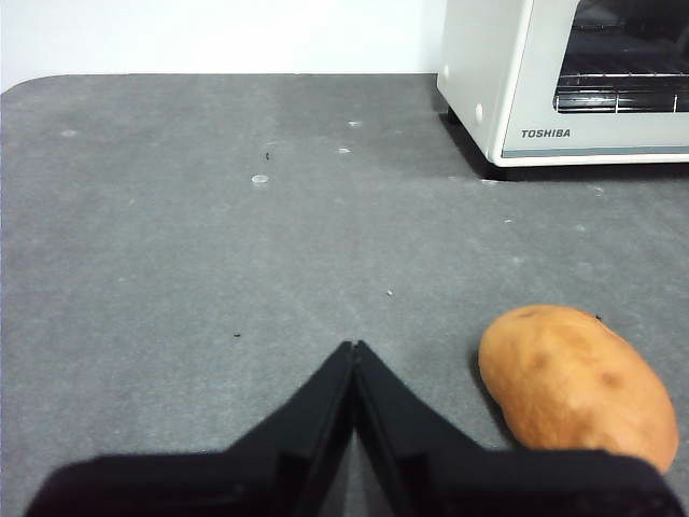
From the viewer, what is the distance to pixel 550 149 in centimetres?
41.4

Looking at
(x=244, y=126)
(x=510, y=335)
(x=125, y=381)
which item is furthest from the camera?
(x=244, y=126)

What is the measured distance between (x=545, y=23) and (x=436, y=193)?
15.0 cm

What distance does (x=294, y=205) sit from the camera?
41.0 centimetres

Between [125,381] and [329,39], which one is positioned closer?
[125,381]

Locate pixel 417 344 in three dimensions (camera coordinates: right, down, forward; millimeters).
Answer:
(37, 49, 283)

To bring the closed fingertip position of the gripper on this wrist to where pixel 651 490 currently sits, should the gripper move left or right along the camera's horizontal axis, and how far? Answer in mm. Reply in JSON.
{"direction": "right", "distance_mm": 30}

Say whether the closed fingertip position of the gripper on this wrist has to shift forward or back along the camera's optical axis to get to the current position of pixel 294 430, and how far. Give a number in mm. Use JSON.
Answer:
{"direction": "back", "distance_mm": 38}

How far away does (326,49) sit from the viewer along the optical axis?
2.339 ft

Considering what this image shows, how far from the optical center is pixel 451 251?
1.175 feet

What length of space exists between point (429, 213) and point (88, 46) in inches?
22.78

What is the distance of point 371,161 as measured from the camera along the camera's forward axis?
482 mm

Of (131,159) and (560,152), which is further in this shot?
(131,159)

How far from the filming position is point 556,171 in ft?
1.52

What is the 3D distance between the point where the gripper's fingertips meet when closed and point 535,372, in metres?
0.11

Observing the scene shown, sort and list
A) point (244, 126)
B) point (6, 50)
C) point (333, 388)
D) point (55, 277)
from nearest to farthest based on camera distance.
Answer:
point (333, 388) < point (55, 277) < point (244, 126) < point (6, 50)

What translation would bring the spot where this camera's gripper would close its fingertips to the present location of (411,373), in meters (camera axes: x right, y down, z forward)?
(0.031, 0.032, 0.142)

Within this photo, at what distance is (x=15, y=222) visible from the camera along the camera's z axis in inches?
15.01

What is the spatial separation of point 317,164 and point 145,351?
25.8 centimetres

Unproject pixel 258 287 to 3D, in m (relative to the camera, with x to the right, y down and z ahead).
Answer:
(-0.062, 0.018, 0.322)

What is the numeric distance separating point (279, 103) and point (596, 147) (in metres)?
0.37

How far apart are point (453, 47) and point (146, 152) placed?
328 millimetres

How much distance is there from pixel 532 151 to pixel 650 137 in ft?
0.33

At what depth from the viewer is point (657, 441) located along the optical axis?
0.18 meters

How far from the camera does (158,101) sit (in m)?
0.61

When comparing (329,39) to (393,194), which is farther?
(329,39)

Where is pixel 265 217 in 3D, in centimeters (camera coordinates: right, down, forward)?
(-7.0, -3.4, 39.3)
